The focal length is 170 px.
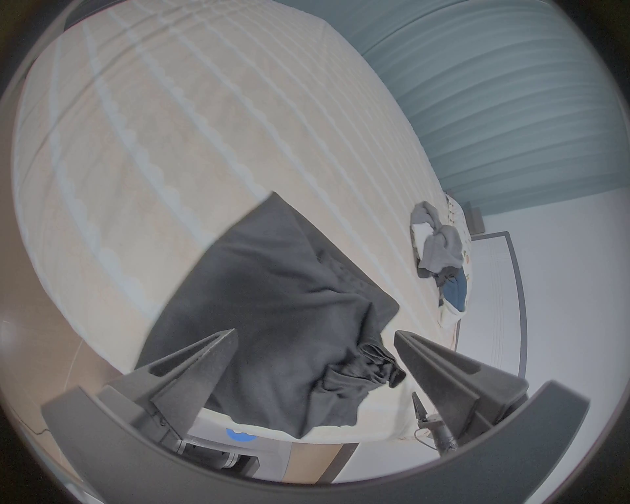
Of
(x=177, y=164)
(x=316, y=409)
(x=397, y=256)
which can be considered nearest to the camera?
(x=177, y=164)

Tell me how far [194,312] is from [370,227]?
0.289 meters

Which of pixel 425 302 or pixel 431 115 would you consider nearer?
pixel 425 302

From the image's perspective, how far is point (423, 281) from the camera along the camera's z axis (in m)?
0.460

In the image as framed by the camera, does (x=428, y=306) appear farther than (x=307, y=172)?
Yes

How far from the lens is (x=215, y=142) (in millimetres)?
150

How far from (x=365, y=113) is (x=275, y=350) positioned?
0.577m

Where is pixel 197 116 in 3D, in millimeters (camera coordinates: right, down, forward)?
(-130, -153, 136)

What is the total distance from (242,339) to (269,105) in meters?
0.298

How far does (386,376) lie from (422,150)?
3.857 ft

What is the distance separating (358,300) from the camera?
9.01 inches

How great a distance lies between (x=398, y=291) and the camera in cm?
34.5

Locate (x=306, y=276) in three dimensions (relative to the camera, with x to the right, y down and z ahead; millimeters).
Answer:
(-8, 26, 183)

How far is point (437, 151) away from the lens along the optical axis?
1077 millimetres

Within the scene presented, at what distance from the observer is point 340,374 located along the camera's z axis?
16.0 cm

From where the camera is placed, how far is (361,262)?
0.272 meters

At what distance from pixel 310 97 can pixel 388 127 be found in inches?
15.66

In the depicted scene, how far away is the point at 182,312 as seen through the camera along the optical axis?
0.109 metres

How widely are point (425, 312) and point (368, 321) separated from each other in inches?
13.70

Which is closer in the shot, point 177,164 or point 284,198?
point 177,164

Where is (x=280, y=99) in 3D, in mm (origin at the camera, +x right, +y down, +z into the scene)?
(-53, -241, 211)

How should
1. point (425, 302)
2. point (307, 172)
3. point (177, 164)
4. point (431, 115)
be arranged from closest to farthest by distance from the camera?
point (177, 164), point (307, 172), point (425, 302), point (431, 115)

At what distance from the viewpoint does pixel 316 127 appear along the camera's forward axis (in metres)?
0.251
